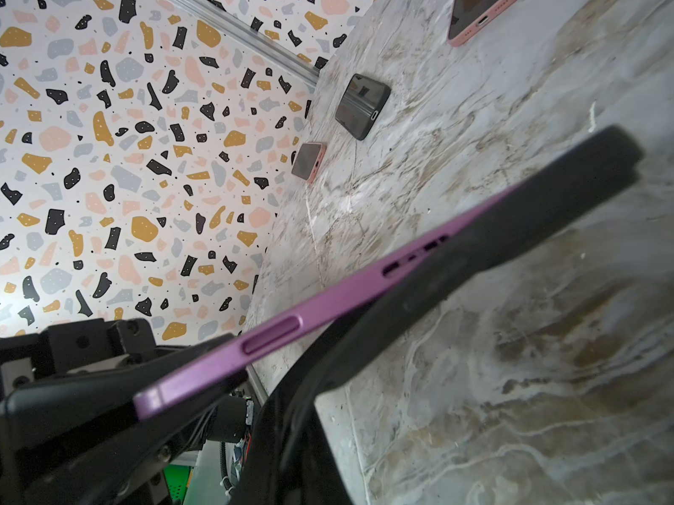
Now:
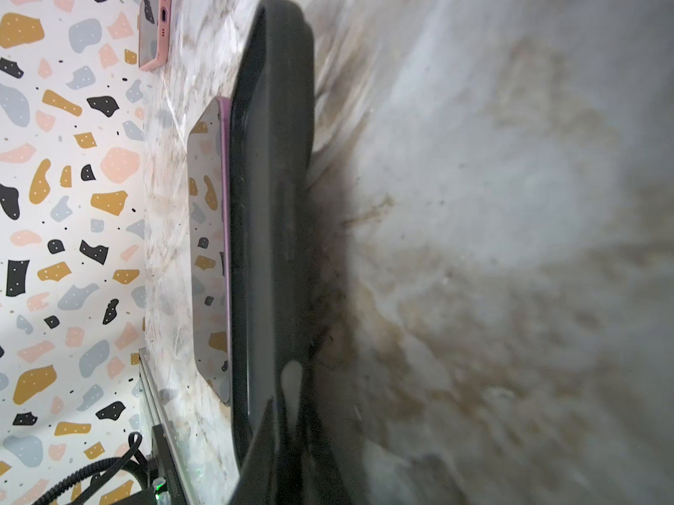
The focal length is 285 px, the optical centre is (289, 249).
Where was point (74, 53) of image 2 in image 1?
[256, 153]
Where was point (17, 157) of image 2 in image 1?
[211, 201]
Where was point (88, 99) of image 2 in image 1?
[254, 178]
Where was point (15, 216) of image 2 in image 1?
[199, 232]
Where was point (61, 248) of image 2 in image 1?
[214, 256]
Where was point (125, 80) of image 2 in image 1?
[277, 170]
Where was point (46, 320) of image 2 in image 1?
[192, 295]
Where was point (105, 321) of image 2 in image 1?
[220, 309]
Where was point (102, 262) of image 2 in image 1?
[231, 272]
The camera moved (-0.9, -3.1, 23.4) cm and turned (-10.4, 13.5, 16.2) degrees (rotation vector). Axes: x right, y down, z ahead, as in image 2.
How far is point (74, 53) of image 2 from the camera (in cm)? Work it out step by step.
Same point in image 1: (256, 153)
Lens distortion: small, but non-square pixels can throw off triangulation
Depth ≈ 45.6 cm
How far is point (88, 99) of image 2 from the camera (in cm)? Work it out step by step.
Same point in image 1: (254, 178)
Lens distortion: small, but non-square pixels can throw off triangulation
Depth ≈ 47.0 cm
